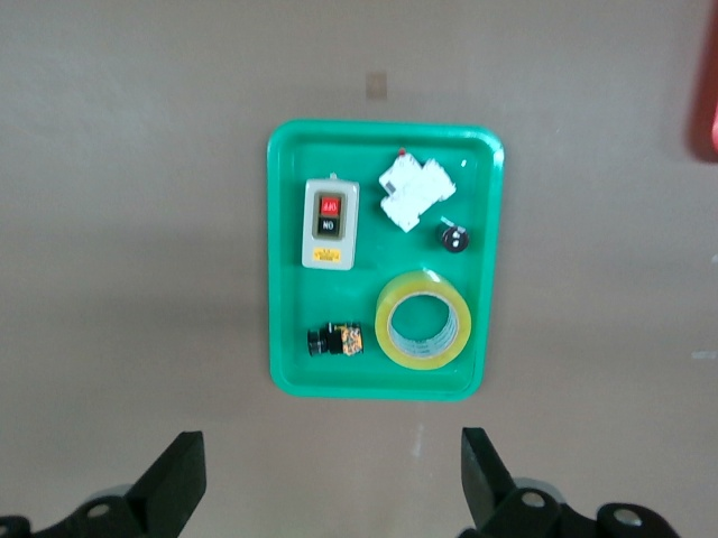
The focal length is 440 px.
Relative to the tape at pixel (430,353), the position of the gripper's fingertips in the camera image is lower.
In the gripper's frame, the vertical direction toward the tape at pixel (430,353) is down.
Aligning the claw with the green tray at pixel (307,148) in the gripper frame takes 5.4 cm left and 17.7 cm up.
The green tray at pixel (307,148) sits 40.1 cm from the gripper's fingertips.
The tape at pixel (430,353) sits 36.6 cm from the gripper's fingertips.
